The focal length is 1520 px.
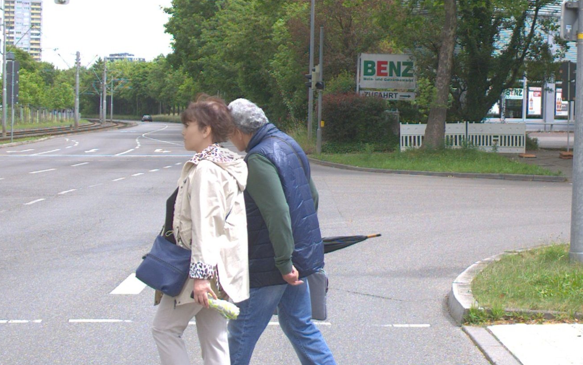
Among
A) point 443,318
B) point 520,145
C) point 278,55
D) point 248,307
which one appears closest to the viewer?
point 248,307

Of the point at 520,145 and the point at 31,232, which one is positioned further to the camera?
the point at 520,145

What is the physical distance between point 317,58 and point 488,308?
1919 inches

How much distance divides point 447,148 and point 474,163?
5208 millimetres

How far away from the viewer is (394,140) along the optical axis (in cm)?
5362

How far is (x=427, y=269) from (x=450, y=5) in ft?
122

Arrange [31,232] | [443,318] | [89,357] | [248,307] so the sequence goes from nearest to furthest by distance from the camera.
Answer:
[248,307] < [89,357] < [443,318] < [31,232]

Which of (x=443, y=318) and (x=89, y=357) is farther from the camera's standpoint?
(x=443, y=318)

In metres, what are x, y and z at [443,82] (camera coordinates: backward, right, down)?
(-45.59, 4.57, -2.98)

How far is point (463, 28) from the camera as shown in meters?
46.5

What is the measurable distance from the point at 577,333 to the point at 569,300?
95 cm

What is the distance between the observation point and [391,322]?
1157 cm

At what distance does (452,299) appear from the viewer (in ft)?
42.2

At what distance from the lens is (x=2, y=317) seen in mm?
11344

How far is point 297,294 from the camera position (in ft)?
24.5

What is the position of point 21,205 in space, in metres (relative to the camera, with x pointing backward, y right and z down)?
(-24.23, -4.29, 0.36)

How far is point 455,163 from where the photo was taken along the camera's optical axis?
41.6m

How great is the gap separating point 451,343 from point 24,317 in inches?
127

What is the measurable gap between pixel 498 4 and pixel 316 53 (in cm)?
1051

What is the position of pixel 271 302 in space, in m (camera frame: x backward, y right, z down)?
(-7.32, -0.09, 0.57)

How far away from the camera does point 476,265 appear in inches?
612

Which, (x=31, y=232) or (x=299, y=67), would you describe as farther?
(x=299, y=67)

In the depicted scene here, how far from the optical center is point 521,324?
10920 mm
